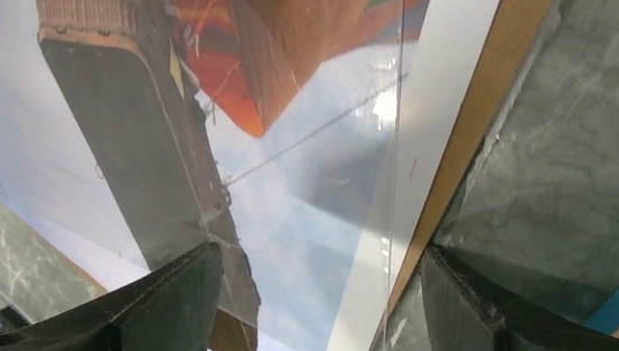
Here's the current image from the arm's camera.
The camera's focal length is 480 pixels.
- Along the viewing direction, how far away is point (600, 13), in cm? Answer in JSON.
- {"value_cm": 9.9}
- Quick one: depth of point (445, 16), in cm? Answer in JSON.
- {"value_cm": 11.6}
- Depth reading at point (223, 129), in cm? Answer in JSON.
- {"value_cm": 18.1}
